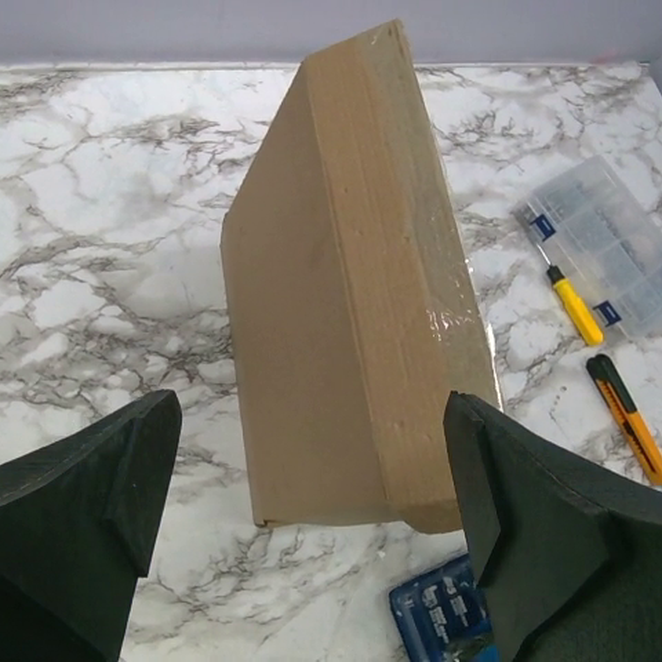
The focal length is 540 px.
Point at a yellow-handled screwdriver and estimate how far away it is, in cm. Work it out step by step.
Location: (577, 311)
Endpoints: (536, 244), (597, 344)
Size in the image = √((597 - 536)² + (344 - 244)²) = 117 px
Physical size ≈ 13.3 cm
Depth = focal length · physical size / size in the image = 540 · 13.3 / 117 = 61.4 cm
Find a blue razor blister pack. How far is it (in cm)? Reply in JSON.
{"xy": [439, 607], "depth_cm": 46.0}
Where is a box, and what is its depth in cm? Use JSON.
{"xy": [356, 327], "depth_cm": 26.7}
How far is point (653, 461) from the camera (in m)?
0.56
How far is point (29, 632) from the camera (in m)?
0.08
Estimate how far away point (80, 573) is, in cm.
9.2
